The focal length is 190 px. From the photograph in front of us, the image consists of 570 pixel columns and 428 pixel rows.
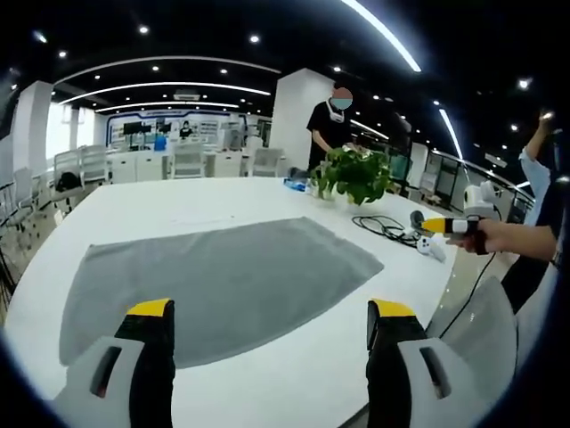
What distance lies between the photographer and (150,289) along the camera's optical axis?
26.1 cm

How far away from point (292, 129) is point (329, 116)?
1958 mm

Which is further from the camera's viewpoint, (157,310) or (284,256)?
(284,256)

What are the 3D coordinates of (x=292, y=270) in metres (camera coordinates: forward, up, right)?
(0.392, -0.114, 0.028)

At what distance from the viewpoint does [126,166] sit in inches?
74.94

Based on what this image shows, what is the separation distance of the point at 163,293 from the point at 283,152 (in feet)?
11.591

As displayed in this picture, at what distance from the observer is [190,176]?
245.9 cm

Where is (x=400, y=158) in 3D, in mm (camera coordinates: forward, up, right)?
(1553, 591, 1220)

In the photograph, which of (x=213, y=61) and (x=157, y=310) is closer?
(x=157, y=310)

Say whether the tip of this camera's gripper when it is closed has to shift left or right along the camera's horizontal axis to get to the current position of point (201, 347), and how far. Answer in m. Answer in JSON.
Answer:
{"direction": "left", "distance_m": 0.102}

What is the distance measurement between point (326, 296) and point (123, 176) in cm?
285.4

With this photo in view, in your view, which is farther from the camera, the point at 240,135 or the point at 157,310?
the point at 240,135

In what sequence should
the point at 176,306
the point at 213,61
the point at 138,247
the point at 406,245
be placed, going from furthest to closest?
the point at 213,61 → the point at 406,245 → the point at 138,247 → the point at 176,306

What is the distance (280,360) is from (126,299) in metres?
0.269

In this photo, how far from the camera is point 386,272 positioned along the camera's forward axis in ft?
1.371

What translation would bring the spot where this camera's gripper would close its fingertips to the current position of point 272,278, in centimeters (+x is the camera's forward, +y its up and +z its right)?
(23.4, -7.0, -1.1)

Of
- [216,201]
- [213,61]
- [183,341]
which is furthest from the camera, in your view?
[213,61]

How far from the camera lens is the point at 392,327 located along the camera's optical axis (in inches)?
2.81

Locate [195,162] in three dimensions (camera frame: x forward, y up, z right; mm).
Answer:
(2469, 784, -1210)

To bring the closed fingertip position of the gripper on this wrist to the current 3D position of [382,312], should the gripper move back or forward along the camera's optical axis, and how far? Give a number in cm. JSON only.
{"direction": "back", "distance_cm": 3.7}

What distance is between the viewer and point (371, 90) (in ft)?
10.755

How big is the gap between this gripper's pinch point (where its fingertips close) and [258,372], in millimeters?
156

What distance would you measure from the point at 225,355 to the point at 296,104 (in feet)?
12.715

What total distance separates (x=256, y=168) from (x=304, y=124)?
4.040 feet

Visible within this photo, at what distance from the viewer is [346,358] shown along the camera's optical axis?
0.203 m

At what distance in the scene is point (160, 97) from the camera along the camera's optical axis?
4531 mm

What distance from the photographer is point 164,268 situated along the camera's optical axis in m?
0.319
